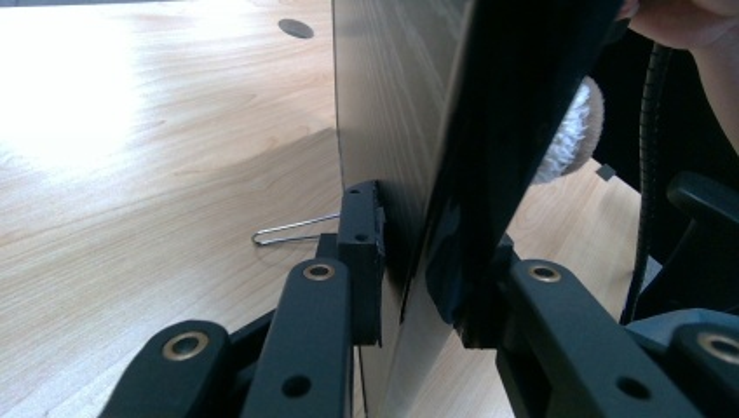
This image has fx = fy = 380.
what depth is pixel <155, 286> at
23.7 cm.

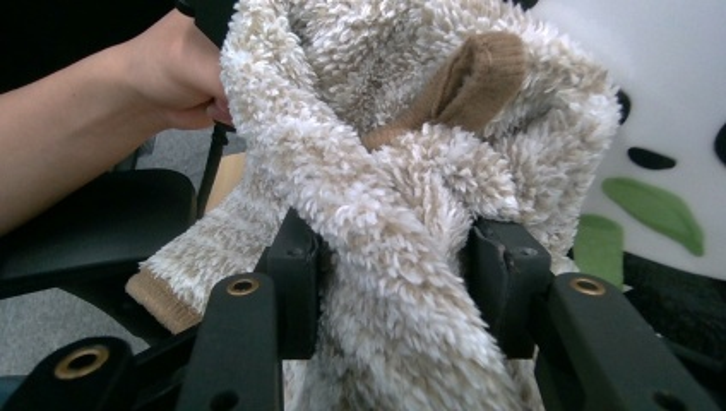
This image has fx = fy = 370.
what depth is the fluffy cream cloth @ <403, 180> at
8.5 cm.

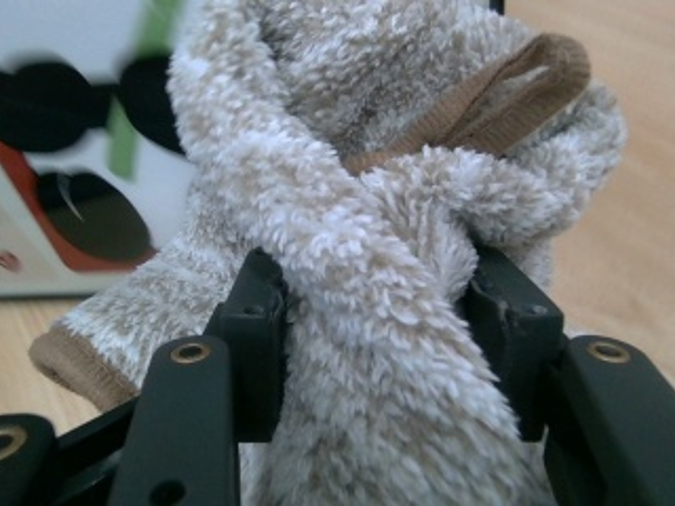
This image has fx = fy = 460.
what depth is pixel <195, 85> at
8.9 cm.

